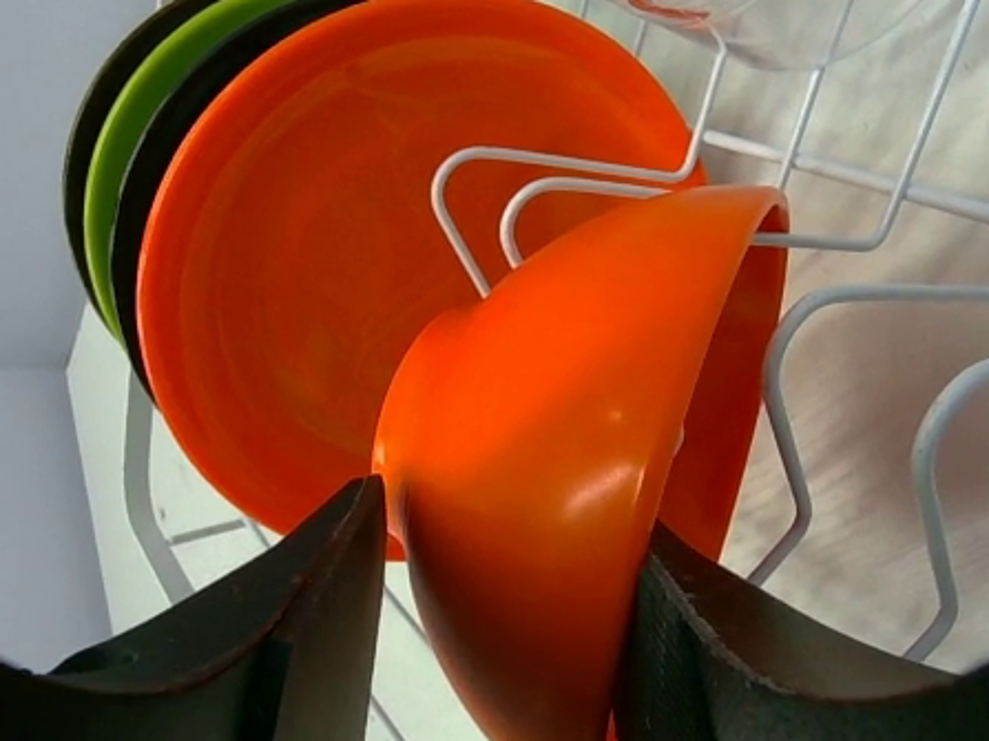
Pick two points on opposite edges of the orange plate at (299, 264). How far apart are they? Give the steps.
Actual span ≈ 13.1 cm
Opposite edges: (164, 411), (564, 14)
Apparent span = √((564 − 164)² + (411 − 14)²) = 564 px
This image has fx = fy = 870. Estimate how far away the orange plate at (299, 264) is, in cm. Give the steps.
Distance from the camera = focal length × actual span ÷ apparent span = 870 × 13.1 ÷ 564 = 20.2 cm
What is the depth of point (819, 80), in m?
0.217
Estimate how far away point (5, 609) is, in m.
0.844
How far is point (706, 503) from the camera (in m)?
0.194
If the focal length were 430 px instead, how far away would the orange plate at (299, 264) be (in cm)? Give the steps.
Distance from the camera = focal length × actual span ÷ apparent span = 430 × 13.1 ÷ 564 = 10.0 cm
